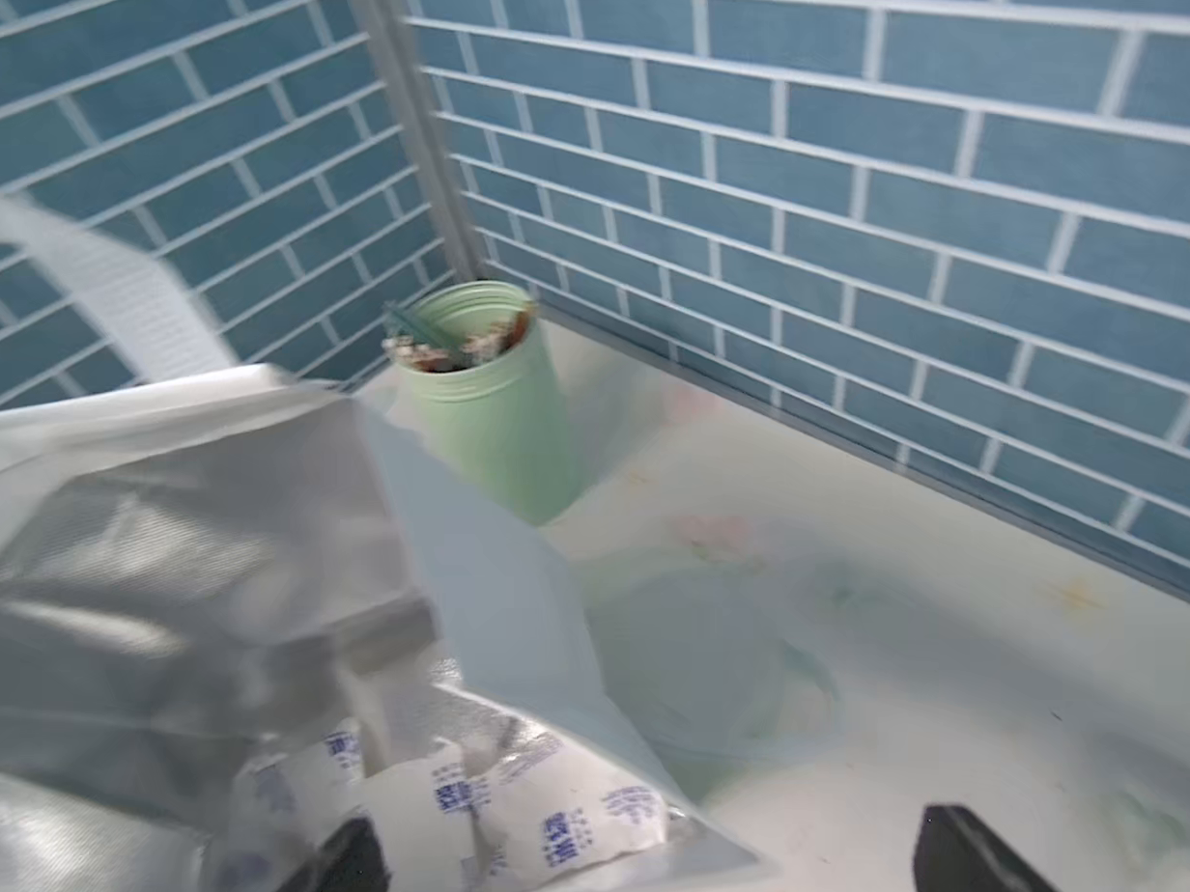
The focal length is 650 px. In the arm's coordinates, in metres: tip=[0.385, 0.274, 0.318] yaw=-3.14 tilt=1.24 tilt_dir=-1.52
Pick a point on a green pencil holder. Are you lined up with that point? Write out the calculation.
Green pencil holder: pixel (491, 411)
Where the gripper would land, going straight down: below the picture
Error right in the picture ≈ -0.134 m
Error up in the picture ≈ 0.324 m
Picture right, in the arm's axes = (cos(yaw), sin(yaw)) = (cos(-3.14), sin(-3.14)) = (-1.000, -0.002)
Picture up, in the arm's axes = (-sin(yaw), cos(yaw)) = (0.002, -1.000)
Move = error right × picture right + error up × picture up = -0.134 × (-1.000, -0.002) + 0.324 × (0.002, -1.000) = (0.135, -0.324) m
Target = tip + move = (0.385, 0.274) + (0.135, -0.324) = (0.520, -0.050) m
Distance to move = √(0.135² + (-0.324)²) = 0.351 m
Lined up (within 0.02 m)? 0.351 ≥ 0.02, so no
